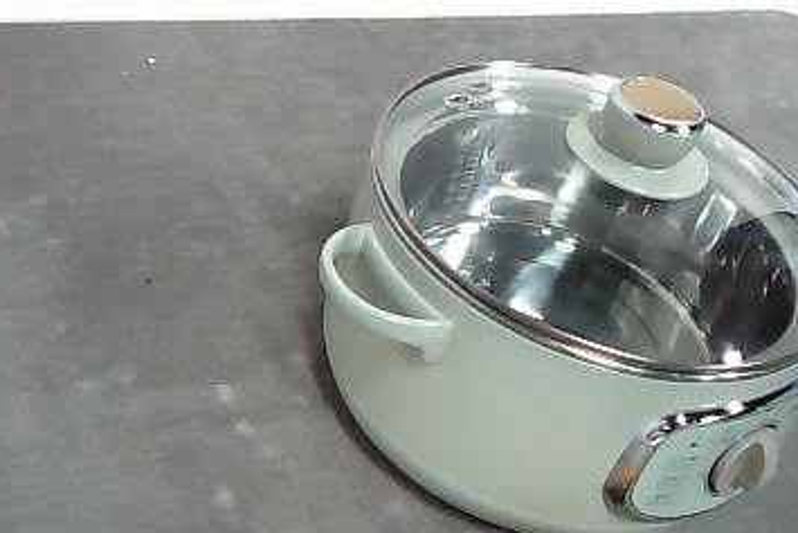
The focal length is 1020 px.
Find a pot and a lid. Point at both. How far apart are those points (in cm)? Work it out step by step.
Pot: at (583, 295), depth ≈ 59.8 cm
Lid: at (524, 165), depth ≈ 56.8 cm
Offset in the image plane ≈ 7.9 cm
Depth offset = 59.8 − 56.8 = 3.0 cm
Straight-line distance = √(offset in the image plane² + depth offset²) = √(7.9² + 3.0²) = 8.5 cm
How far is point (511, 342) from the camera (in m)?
0.422
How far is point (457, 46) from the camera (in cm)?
87.6
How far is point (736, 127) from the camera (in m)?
0.896
